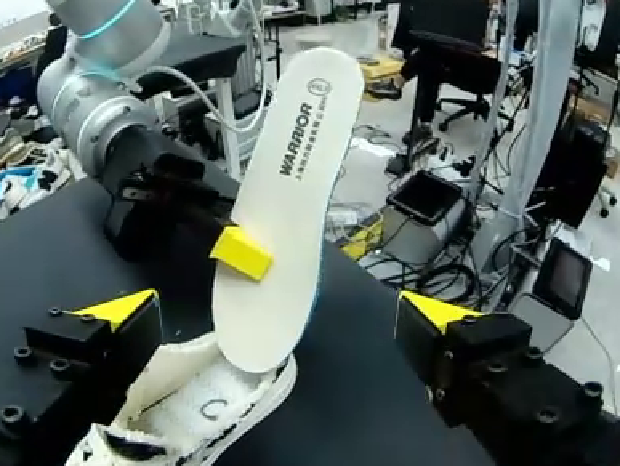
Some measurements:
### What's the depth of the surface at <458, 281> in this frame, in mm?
1148 mm.

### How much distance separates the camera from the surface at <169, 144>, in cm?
28.4 cm.

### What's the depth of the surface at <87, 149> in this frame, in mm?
270 mm.

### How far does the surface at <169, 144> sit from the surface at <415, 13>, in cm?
147.2 cm.

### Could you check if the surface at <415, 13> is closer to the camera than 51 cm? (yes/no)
No.

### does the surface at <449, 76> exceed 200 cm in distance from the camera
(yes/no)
No.

